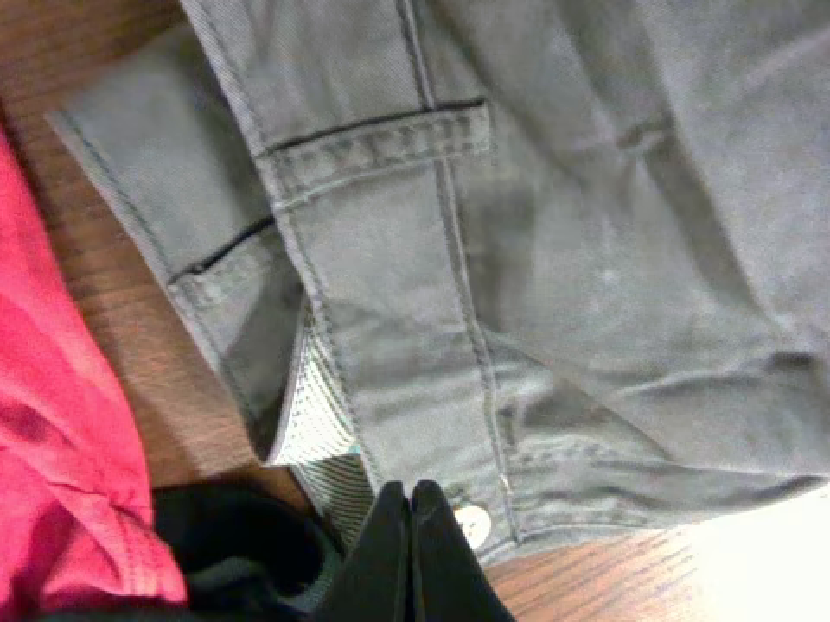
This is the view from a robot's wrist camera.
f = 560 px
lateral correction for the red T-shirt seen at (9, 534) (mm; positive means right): -112
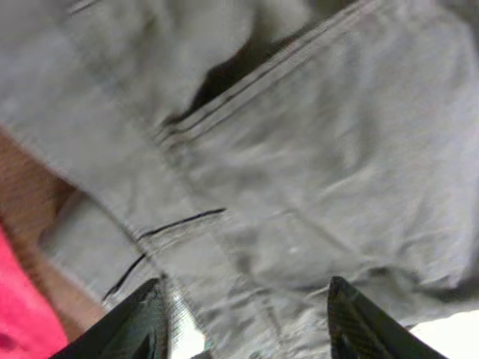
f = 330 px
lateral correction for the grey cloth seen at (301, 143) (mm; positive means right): 33
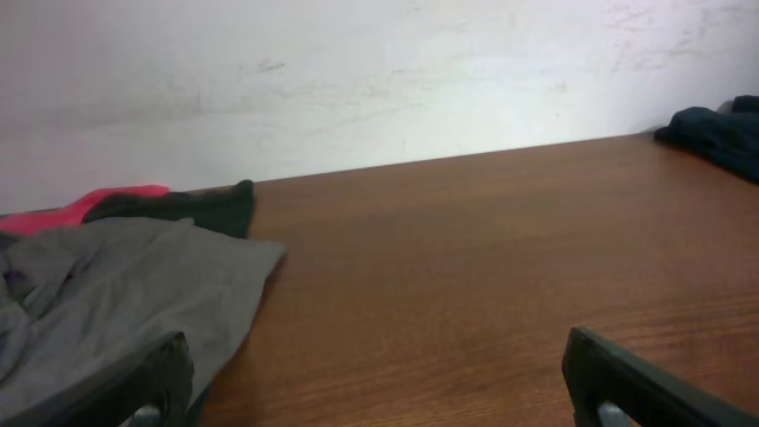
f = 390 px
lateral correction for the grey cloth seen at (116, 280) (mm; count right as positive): -231
